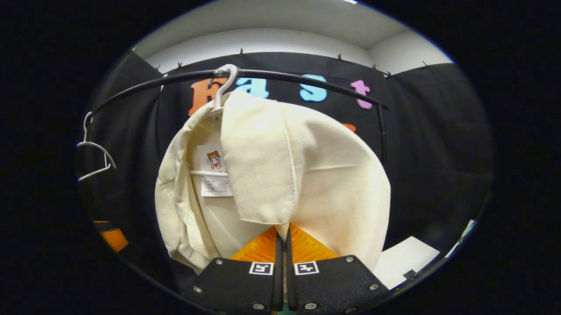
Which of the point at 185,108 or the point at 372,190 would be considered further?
the point at 185,108

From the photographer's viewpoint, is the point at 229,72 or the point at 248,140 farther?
the point at 229,72

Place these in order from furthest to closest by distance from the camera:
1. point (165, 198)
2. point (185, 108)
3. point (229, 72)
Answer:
point (185, 108) → point (165, 198) → point (229, 72)

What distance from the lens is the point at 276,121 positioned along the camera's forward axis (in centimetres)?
13.3

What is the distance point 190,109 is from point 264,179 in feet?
3.201

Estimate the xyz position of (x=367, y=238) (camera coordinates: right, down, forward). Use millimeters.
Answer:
(83, 84, 96)

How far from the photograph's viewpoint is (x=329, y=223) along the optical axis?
0.133 m

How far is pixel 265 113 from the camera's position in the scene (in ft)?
0.456

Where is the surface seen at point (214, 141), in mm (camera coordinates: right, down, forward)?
(-113, -38, 214)

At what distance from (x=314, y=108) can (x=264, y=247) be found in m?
0.883

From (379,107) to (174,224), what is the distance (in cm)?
63.3

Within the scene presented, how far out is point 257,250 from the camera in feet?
0.290

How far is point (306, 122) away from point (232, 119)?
78 mm

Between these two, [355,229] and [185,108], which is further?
[185,108]

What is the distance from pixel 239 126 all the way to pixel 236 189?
71mm

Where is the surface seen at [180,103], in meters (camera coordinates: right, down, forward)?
(-0.739, -0.483, 0.735)

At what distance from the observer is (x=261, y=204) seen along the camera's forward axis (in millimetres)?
117

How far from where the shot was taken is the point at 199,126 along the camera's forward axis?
0.644 ft

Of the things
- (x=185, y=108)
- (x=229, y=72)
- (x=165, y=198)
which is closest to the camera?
(x=229, y=72)

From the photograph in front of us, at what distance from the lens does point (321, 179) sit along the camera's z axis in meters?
0.141

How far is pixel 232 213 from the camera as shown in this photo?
0.677ft

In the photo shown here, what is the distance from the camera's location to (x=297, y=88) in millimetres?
801

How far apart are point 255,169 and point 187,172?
0.159 metres
